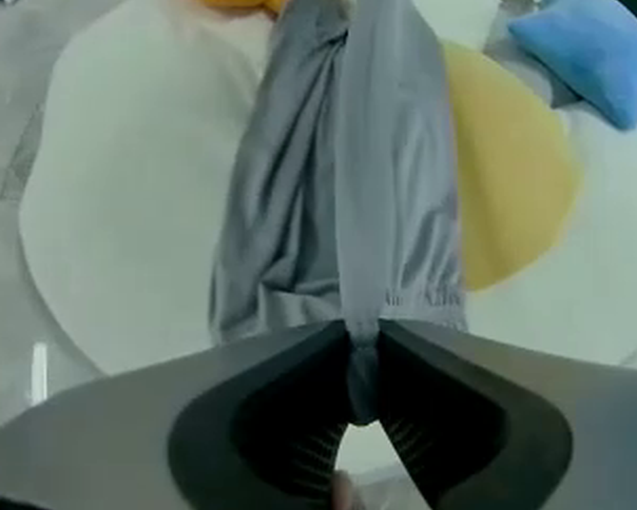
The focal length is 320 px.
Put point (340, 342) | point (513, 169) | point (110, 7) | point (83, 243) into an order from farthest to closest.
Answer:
point (110, 7), point (513, 169), point (83, 243), point (340, 342)

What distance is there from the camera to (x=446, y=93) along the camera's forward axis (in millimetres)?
306

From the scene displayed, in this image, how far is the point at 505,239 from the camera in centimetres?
26.9

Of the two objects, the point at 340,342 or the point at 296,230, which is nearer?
the point at 340,342

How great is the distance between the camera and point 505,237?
27.0cm

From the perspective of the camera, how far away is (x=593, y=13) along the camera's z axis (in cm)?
27.1

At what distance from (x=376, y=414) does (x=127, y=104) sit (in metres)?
0.33

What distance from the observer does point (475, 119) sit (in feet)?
0.99

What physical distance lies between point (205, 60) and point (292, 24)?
114mm

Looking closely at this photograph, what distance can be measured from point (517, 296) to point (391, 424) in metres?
0.22

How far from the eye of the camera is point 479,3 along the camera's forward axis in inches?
17.69

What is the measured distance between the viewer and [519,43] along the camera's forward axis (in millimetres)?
350

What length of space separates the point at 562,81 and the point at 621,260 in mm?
320

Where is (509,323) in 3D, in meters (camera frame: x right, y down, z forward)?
(0.170, 0.071, 0.266)

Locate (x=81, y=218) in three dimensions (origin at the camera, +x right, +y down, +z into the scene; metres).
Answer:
(-0.201, -0.020, 0.245)

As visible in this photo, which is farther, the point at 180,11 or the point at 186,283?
the point at 180,11

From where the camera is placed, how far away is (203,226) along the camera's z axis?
0.838 feet

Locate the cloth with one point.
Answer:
(344, 150)
